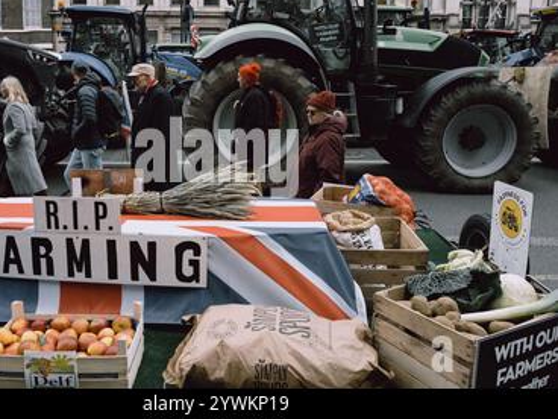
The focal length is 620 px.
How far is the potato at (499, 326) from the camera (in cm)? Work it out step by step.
Endpoints: (488, 329), (514, 324)
True span ≈ 10.7 cm
Span in the image = sqrt((514 - 488)^2 + (329 - 324)^2) = 26 px
Depth = focal length * true span / span in the image = 620 * 10.7 / 26 = 255.2 cm
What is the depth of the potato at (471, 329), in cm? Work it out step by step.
Endpoints: (454, 325), (487, 332)
True span ≈ 12.9 cm
Span in the image = sqrt((487 - 454)^2 + (332 - 325)^2) = 34 px
Depth = focal length * true span / span in the image = 620 * 12.9 / 34 = 235.2 cm
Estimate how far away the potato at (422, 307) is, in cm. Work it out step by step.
Endpoints: (409, 300), (432, 311)
True span ≈ 10.6 cm
Span in the image = sqrt((432 - 409)^2 + (311 - 300)^2) = 25 px
Depth = focal length * true span / span in the image = 620 * 10.6 / 25 = 262.9 cm
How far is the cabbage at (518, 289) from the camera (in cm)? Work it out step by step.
Endpoints: (497, 298), (537, 298)
True span ≈ 18.4 cm
Span in the image = 537 - 497 = 40 px
Depth = focal length * true span / span in the image = 620 * 18.4 / 40 = 285.2 cm
